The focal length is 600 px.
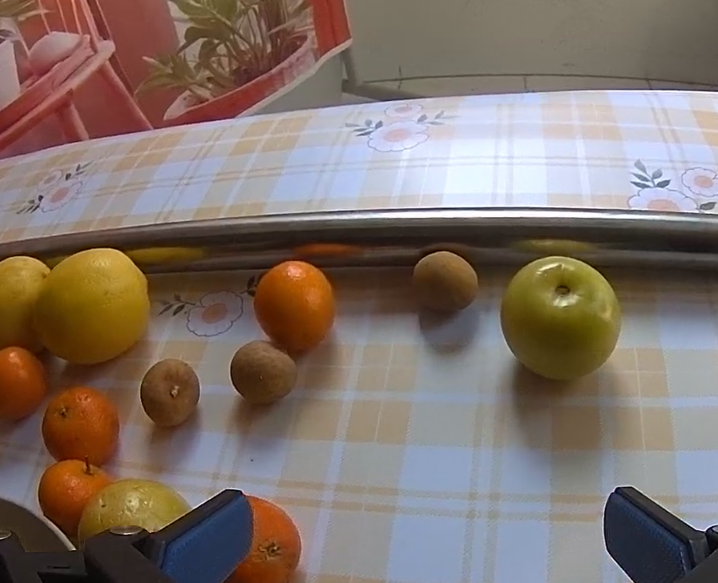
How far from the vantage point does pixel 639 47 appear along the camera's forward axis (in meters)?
1.203

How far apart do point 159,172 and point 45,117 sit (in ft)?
1.660

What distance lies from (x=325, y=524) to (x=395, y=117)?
11.09 inches

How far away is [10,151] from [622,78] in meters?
1.270

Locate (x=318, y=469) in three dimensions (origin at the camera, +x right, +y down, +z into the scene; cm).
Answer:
(-1.7, 7.0, 23.0)

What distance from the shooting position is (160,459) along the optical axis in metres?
0.250

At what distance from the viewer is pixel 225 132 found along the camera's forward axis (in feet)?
1.431

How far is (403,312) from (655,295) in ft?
0.384

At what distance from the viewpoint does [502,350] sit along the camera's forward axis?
249 mm

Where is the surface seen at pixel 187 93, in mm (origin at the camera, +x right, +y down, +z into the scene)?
(-299, -344, 968)

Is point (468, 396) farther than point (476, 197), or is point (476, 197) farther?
point (476, 197)

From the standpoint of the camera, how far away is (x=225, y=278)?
319 millimetres

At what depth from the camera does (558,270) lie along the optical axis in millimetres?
217

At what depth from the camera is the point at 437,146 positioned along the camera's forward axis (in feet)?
1.190

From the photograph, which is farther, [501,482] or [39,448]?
[39,448]

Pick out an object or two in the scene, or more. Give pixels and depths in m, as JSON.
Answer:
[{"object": "steel tube", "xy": [417, 228], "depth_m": 0.273}]

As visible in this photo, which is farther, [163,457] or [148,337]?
[148,337]

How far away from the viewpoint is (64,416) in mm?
239
